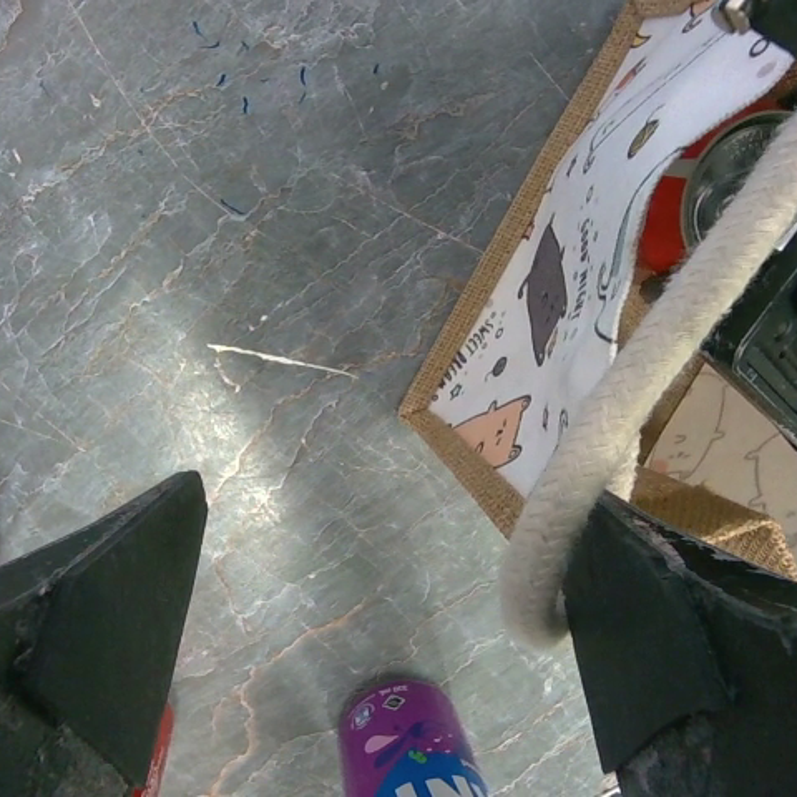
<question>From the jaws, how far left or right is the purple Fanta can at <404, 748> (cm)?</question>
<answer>Right by 1.1 cm.</answer>
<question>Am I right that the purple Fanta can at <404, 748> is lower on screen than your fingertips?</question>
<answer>Yes.</answer>
